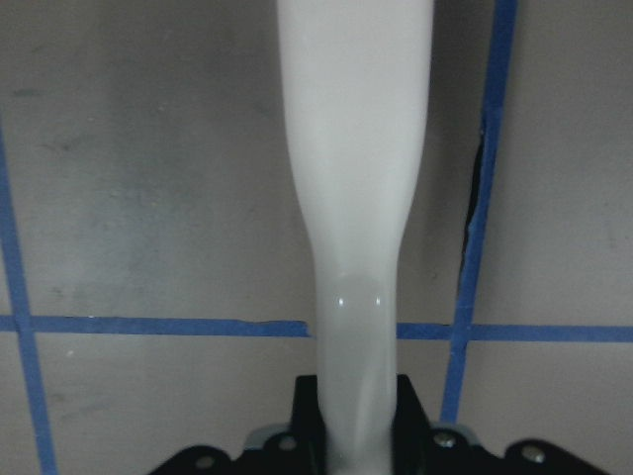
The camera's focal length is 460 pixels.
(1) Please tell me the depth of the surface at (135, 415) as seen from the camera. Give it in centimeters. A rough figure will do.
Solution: 26 centimeters
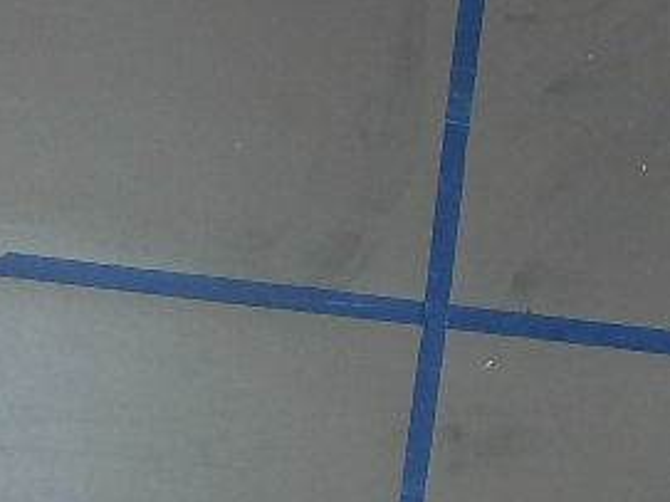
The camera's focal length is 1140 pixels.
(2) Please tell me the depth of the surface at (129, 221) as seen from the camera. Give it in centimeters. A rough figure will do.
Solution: 46 centimeters
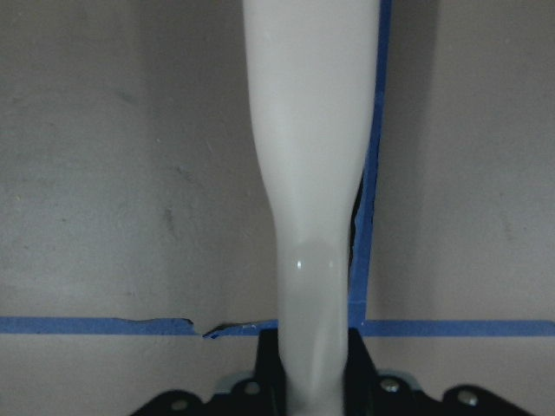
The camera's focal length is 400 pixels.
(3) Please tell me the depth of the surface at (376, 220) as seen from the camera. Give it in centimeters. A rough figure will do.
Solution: 19 centimeters
